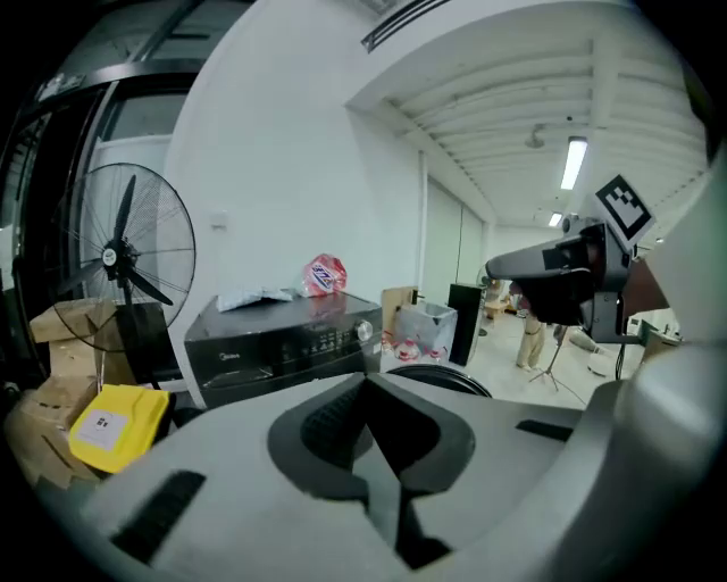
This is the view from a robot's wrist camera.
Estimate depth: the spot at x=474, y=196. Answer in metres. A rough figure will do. 3.06 metres
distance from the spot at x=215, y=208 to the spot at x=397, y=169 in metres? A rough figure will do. 1.70 metres
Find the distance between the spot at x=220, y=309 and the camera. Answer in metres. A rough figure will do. 0.46 metres
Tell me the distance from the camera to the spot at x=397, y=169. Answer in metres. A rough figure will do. 1.61 metres
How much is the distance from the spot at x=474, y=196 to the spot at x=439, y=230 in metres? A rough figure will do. 1.64 metres
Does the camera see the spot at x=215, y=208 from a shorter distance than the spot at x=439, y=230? yes
